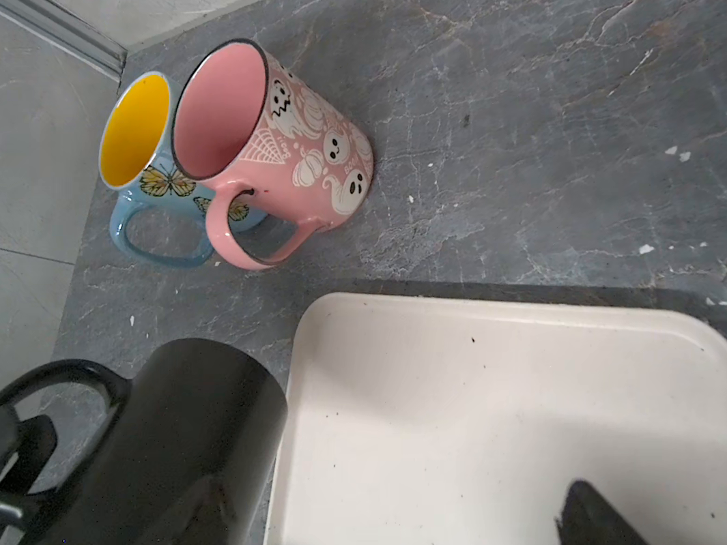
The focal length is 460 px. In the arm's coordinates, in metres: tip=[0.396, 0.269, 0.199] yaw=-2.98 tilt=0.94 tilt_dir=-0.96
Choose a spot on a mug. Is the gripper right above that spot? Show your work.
Mug: at (192, 451)
Spot straight below the gripper: (563, 445)
Gap right in the image: about -0.120 m
Gap up in the image: about 0.003 m
Image right, in the arm's axes = (cos(yaw), sin(yaw)) = (cos(-2.98), sin(-2.98)) = (-0.987, -0.161)
Image up, in the arm's axes = (-sin(yaw), cos(yaw)) = (0.161, -0.987)
Move = gap right * image right + gap up * image up = -0.120 * (-0.987, -0.161) + 0.003 * (0.161, -0.987) = (0.119, 0.016) m
Goal = tip + move = (0.396, 0.269) + (0.119, 0.016) = (0.515, 0.285) m
Distance to move = sqrt(0.119^2 + 0.016^2) = 0.120 m
Lined up (within 0.02 m)? 0.120 >= 0.02, so no
